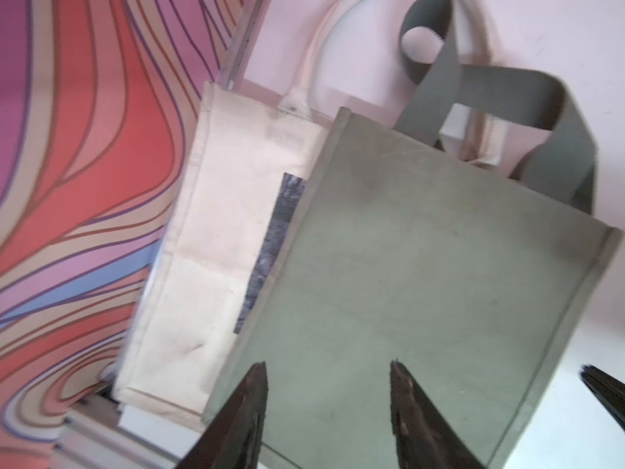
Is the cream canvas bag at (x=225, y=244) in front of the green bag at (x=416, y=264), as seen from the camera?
nope

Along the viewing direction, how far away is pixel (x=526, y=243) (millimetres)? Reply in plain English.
The z-distance from the camera to pixel (x=526, y=243) is 216 millimetres.

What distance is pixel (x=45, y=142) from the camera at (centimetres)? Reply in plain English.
The camera sees pixel (x=45, y=142) at a depth of 19.6 centimetres.

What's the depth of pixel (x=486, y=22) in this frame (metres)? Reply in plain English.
From the viewpoint of this photo, pixel (x=486, y=22) is 0.242 metres away.

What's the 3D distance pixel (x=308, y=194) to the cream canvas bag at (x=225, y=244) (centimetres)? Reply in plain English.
The straight-line distance between pixel (x=308, y=194) and the cream canvas bag at (x=225, y=244) is 10.3 centimetres.

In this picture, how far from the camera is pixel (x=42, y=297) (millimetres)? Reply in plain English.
The depth of pixel (x=42, y=297) is 238 millimetres.

